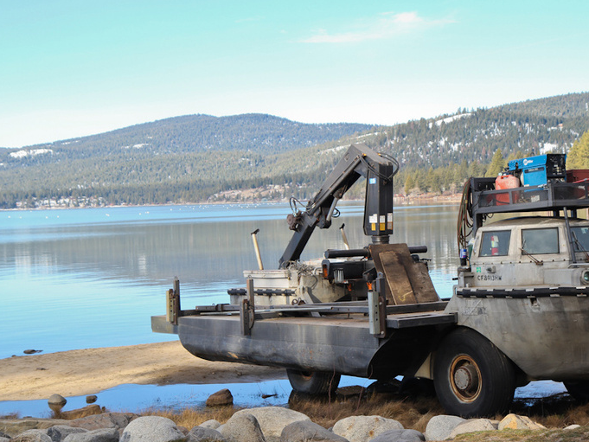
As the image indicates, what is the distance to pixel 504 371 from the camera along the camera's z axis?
10582mm

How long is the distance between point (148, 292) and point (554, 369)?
87.0ft

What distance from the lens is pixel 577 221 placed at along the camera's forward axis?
36.4ft

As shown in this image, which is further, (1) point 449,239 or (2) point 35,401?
(1) point 449,239

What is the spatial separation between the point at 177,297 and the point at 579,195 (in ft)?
27.8

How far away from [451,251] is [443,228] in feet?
81.8

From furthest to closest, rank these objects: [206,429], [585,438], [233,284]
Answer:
[233,284] > [206,429] > [585,438]

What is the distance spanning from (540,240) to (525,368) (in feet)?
5.91

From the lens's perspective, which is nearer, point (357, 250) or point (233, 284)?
point (357, 250)

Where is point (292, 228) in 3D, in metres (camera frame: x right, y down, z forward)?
(-0.04, 0.17, 17.20)

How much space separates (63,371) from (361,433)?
11.0 metres

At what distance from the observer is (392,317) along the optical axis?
454 inches

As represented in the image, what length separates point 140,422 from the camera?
939 cm

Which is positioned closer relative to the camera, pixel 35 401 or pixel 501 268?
pixel 501 268

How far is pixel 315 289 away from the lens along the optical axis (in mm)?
15207

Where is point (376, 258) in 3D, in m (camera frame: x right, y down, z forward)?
(1.39, 0.63, 13.11)

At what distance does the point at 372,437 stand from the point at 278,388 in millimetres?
6272

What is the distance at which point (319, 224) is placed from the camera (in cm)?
1676

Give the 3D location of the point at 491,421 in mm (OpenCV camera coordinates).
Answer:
(2391, 2434, 9383)

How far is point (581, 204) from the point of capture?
429 inches

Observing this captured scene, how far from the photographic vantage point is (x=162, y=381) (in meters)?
17.3

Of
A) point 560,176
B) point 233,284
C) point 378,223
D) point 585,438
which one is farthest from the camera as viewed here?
point 233,284

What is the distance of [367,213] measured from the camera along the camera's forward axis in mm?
14871
